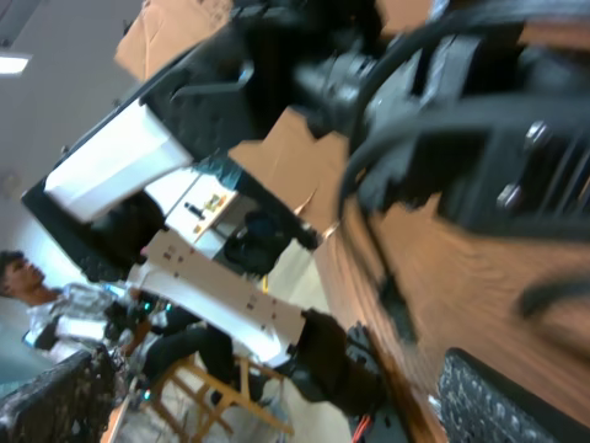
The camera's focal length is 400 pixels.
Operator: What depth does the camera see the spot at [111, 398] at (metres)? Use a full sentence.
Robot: The camera sees the spot at [111, 398] at a depth of 0.084 m.
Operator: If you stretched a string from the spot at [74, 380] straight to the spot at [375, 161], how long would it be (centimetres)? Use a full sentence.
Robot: The distance separating the spot at [74, 380] and the spot at [375, 161] is roughly 11.2 cm.
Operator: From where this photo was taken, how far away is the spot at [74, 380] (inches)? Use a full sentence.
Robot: Relative to the camera, the spot at [74, 380] sits at a depth of 2.9 in.
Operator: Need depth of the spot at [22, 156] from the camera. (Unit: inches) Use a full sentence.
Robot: In camera coordinates, the spot at [22, 156] has a depth of 143.4 in.
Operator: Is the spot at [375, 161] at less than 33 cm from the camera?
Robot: Yes.
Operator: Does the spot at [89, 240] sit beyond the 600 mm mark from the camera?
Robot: No.
